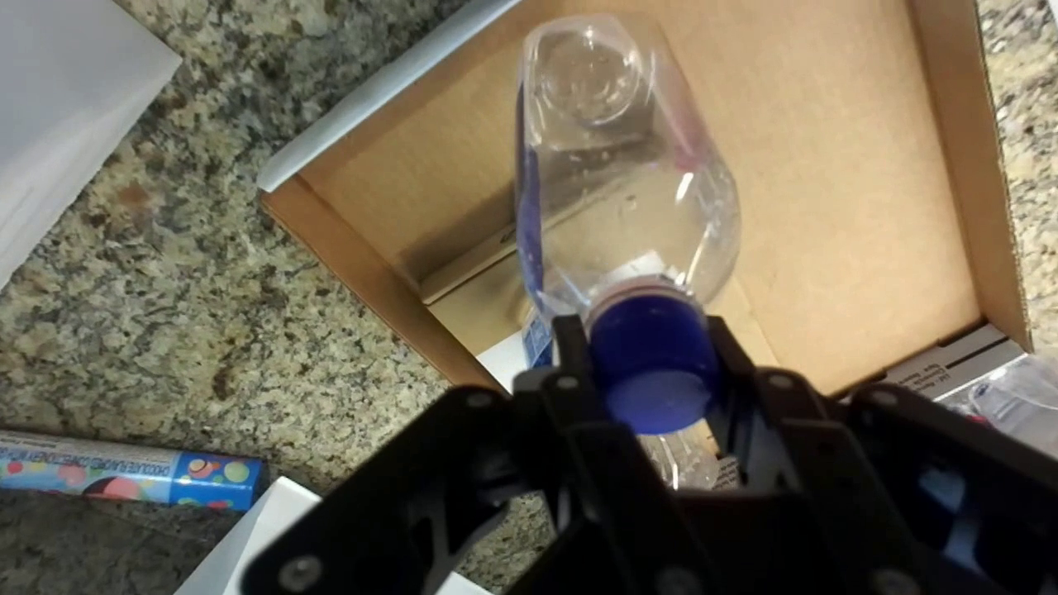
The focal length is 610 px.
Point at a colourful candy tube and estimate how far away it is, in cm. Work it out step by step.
Pixel: (124, 470)
Opposite edges: (128, 499), (134, 446)
Apparent size = √((134 − 128)² + (499 − 446)²) = 53 px
Physical size ≈ 3.4 cm
Distance from the camera = focal length × physical size ÷ apparent size = 610 × 3.4 ÷ 53 = 39.1 cm
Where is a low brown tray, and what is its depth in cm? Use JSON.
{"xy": [843, 189], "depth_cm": 36.8}
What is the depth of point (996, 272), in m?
0.396
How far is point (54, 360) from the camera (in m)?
0.375
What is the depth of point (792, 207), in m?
0.371
